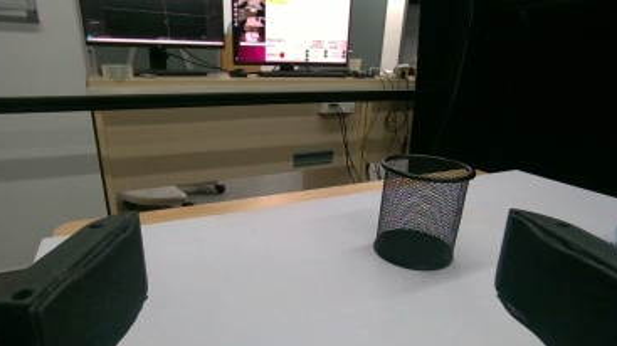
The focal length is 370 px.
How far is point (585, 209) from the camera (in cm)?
52.8
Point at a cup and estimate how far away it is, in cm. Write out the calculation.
Position in the image: (426, 185)
Edge pixels: (381, 206), (459, 217)
Span in the image = √((459 − 381)² + (217 − 206)²) = 79 px
Real span ≈ 7.4 cm
Depth = focal length × real span ÷ span in the image = 370 × 7.4 ÷ 79 = 34.7 cm
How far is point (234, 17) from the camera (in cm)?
168.5
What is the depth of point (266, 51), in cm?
178.0
